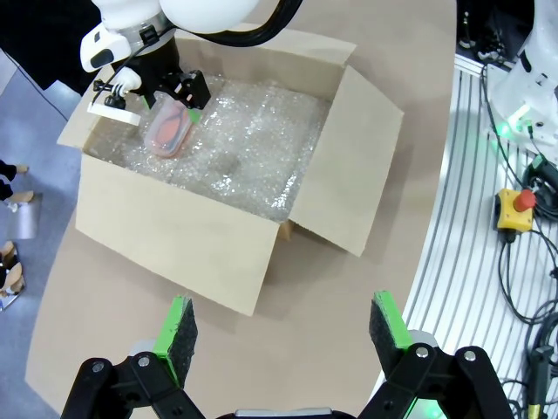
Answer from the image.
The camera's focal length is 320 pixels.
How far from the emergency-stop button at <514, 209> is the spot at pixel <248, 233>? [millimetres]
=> 532 mm
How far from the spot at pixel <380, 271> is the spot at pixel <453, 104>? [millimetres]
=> 503 mm
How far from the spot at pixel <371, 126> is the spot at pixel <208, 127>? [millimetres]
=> 267 mm
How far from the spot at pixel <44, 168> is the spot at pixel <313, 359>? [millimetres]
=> 2149 mm
